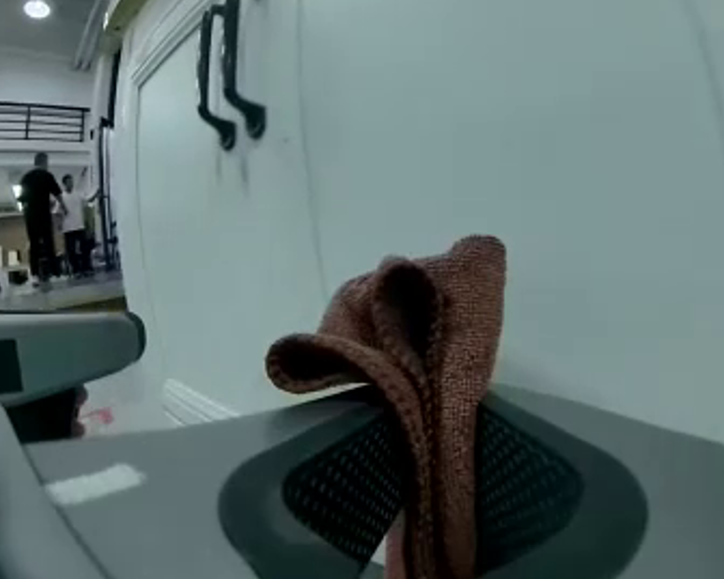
> From the camera, how far is the door panel seen at (582,117) (metres)? Digits only.
0.083
> Please report the distance between the lens and the cloth seen at (421,397). Report lengths in metres. Digits only.
0.092
> In this photo, does the spot at pixel (240,459) lie less than 0.03 meters from the point the shot was taken from?
no
